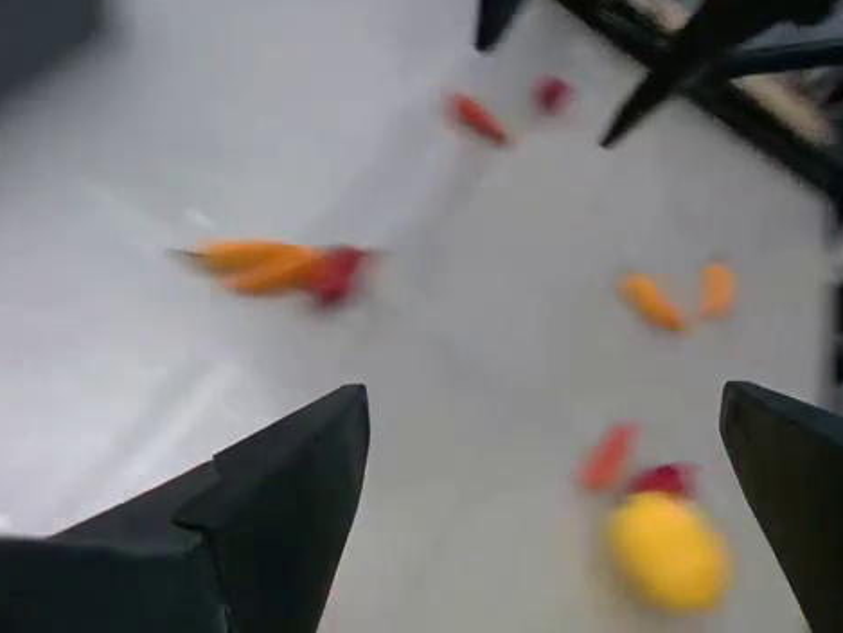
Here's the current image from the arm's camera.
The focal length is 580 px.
> Work out whether, in its camera frame, the gripper shifts up or down to point straight at the yellow lemon at (669, 551). Answer in JSON.
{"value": "down"}
> Along the gripper's pointing direction, would the yellow lemon at (669, 551) lie beyond a 60 millimeters advance? Answer in JSON.
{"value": true}
> Which side would I find the yellow lemon at (669, 551) on relative to my fingers, left or right? Answer in JSON.
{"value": "right"}
